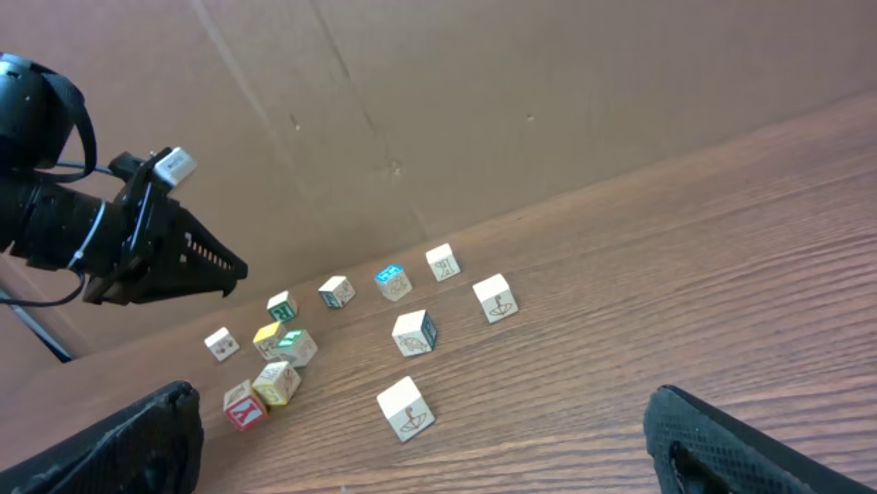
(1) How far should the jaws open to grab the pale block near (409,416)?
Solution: The pale block near (409,416): about 3.0cm.
